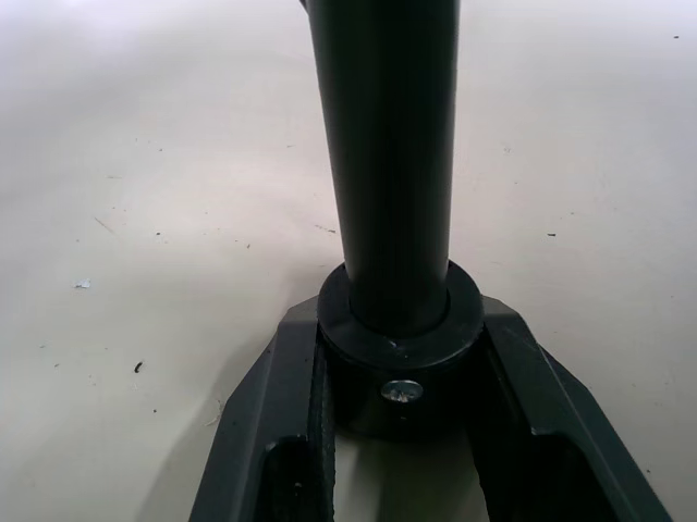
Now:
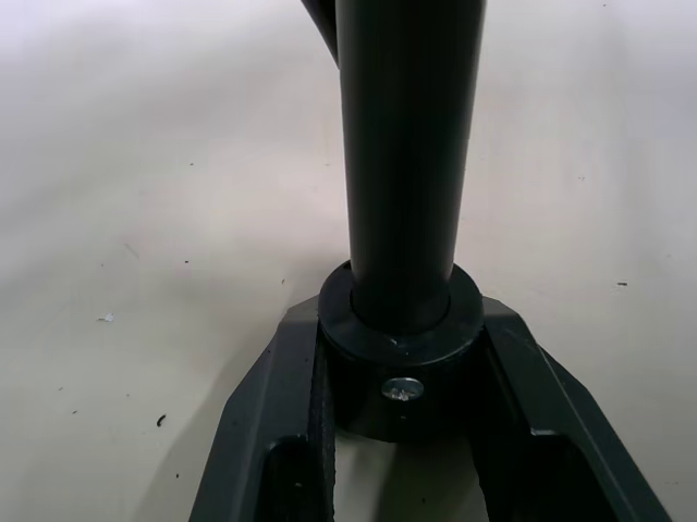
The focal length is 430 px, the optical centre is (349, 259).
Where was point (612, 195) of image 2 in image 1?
[550, 164]
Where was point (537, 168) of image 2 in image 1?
[484, 143]
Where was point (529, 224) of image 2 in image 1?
[476, 192]
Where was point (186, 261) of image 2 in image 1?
[160, 237]
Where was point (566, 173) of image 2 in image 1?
[510, 147]
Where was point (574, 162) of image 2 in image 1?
[517, 137]
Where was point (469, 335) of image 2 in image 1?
on the gripper
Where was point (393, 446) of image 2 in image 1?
moved
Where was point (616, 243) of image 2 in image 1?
[553, 205]
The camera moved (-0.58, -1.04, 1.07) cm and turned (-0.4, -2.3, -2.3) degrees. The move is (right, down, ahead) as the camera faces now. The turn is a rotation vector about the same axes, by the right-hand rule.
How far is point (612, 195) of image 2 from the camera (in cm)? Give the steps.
Same point in image 1: (550, 164)
Lens distortion: small
With the camera's turn undone = (550, 164) rotated by (0.4, 2.3, 2.3) degrees = (576, 168)
Parallax in x = 576 - 612 = -36 px
Pixels from centre = 576 - 349 = 227 px
Depth = (focal length * move right - pixels from centre * move ahead) / parallax = (430 * (-0.58) - 227 * 1.07) / (-36) = (-249.4 - 242.89) / (-36) = -492.29 / (-36) = 13.7 cm
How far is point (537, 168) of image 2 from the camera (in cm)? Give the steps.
Same point in image 1: (484, 143)
Lens distortion: small
With the camera's turn undone = (484, 143) rotated by (0.4, 2.3, 2.3) degrees = (508, 144)
Parallax in x = 508 - 537 = -29 px
Pixels from centre = 508 - 349 = 159 px
Depth = (focal length * move right - pixels from centre * move ahead) / parallax = (430 * (-0.58) - 159 * 1.07) / (-29) = (-249.4 - 170.13) / (-29) = -419.53 / (-29) = 14.5 cm
